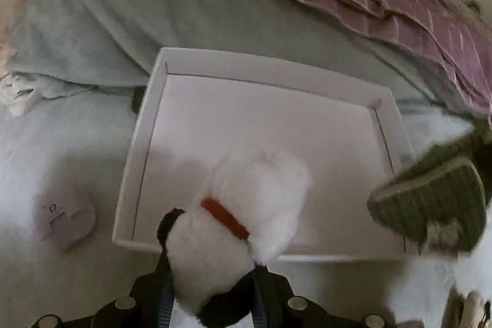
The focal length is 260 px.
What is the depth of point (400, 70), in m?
0.233
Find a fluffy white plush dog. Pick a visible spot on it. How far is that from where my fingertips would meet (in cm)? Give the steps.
Where the fingertips would meet: at (208, 254), depth ≈ 13.1 cm
Fluffy white plush dog: at (238, 223), depth ≈ 10.6 cm
Ahead = object depth - fingertip depth = 10.6 - 13.1 = -2.5 cm
Right of the fingertips ≈ 1.2 cm
Down from the fingertips ≈ -1.9 cm
Total distance = √(ahead² + right² + down²) = √((-2.5)² + 1.2² + (-1.9)²) = 3.4 cm
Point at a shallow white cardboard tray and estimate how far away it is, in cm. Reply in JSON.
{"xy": [272, 74], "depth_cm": 25.7}
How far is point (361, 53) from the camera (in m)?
0.229
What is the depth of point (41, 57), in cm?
24.2
